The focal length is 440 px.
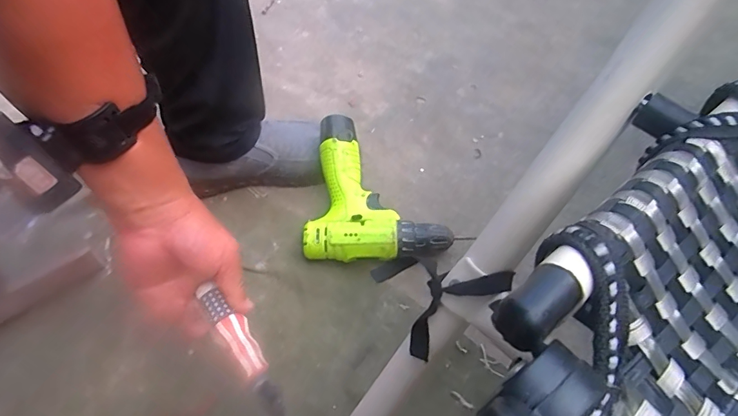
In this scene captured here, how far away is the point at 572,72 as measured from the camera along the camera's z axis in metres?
0.693

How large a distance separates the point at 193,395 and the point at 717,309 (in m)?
0.488

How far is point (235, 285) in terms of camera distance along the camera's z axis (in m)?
0.389

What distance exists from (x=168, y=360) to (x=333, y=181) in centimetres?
28.1

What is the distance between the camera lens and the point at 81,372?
0.503 m

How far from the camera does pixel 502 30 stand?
77.8 cm

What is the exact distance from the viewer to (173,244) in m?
0.368

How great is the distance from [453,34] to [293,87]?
30.4 centimetres

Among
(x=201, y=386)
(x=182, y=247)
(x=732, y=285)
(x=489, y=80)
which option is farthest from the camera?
(x=489, y=80)

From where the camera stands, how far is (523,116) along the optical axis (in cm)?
66.1

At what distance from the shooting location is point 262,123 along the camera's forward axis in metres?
0.585

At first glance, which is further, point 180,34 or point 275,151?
point 275,151

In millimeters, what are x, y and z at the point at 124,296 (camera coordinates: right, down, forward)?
(-307, 112, 550)

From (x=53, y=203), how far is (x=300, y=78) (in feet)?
1.356

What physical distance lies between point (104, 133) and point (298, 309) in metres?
0.294

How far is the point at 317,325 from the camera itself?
0.506 m

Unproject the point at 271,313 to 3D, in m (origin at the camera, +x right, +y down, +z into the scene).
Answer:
(-0.117, 0.127, 0.526)

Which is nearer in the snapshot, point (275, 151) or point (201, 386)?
point (201, 386)

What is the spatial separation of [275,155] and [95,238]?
0.891 feet

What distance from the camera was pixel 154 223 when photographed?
0.363m

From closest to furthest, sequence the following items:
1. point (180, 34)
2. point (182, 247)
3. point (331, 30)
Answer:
point (182, 247) → point (180, 34) → point (331, 30)

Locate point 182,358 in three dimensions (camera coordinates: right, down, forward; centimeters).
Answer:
(-21.2, 17.2, 49.8)
